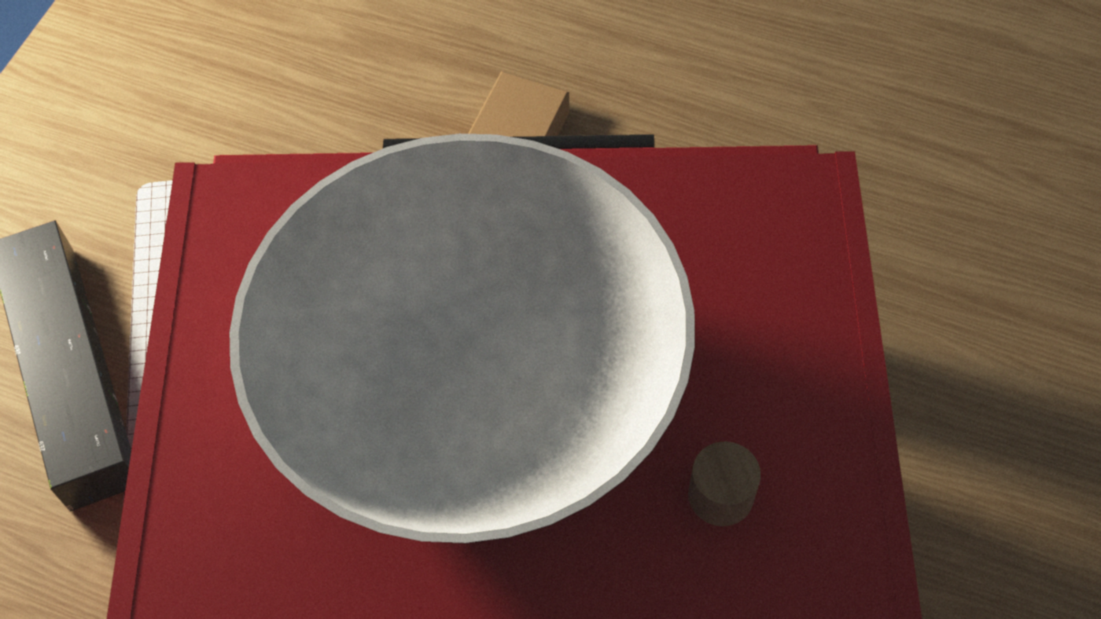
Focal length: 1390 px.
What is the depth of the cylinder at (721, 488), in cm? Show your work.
Real size: about 2.8 cm
Edge pixels: (711, 523), (735, 443)
Size in the image = sqrt((735 - 711)^2 + (523 - 443)^2) = 84 px
Distance = focal length * real size / size in the image = 1390 * 2.8 / 84 = 46.3 cm
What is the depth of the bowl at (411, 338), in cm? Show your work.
Real size: about 15.5 cm
Edge pixels: (230, 338), (694, 338)
Size in the image = 694 - 230 = 464 px
Distance = focal length * real size / size in the image = 1390 * 15.5 / 464 = 46.4 cm
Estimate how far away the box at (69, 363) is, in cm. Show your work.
Real size: about 4.6 cm
Edge pixels: (22, 376), (103, 355)
Size in the image = sqrt((103 - 22)^2 + (376 - 355)^2) = 84 px
Distance = focal length * real size / size in the image = 1390 * 4.6 / 84 = 76.1 cm
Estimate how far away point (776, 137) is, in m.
0.913
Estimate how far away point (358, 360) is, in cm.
50.1
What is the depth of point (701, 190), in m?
0.541
